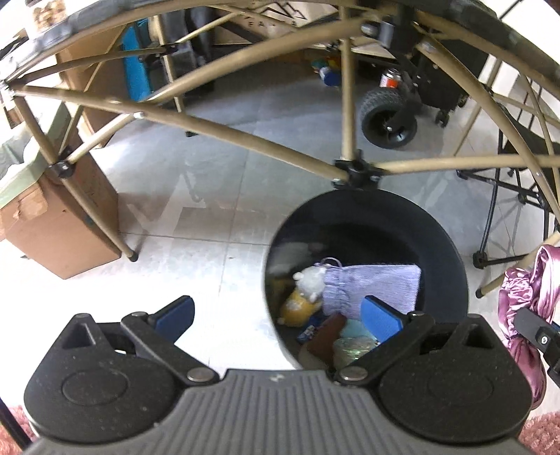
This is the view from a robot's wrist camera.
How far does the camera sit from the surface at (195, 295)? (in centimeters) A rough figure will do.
Approximately 50 centimeters.
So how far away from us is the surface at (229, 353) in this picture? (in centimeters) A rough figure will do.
Approximately 45 centimeters.
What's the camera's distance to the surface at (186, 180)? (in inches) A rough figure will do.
Approximately 26 inches.
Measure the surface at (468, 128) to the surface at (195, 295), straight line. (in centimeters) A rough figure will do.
Approximately 82 centimeters.
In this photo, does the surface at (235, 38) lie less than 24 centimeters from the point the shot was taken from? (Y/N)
N.
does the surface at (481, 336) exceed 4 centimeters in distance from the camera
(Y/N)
Y.
